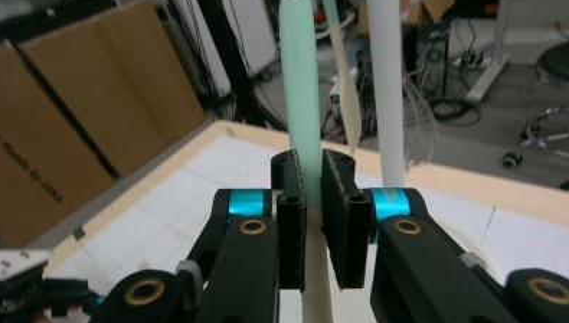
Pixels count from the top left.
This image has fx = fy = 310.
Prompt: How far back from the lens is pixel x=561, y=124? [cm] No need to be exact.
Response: 129 cm

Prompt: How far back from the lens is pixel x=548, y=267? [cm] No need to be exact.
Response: 35 cm

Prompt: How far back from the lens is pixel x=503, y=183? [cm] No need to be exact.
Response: 47 cm

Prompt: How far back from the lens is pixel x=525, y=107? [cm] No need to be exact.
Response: 150 cm

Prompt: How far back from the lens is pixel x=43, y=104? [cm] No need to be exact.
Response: 163 cm

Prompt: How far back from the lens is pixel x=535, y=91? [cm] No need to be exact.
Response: 157 cm

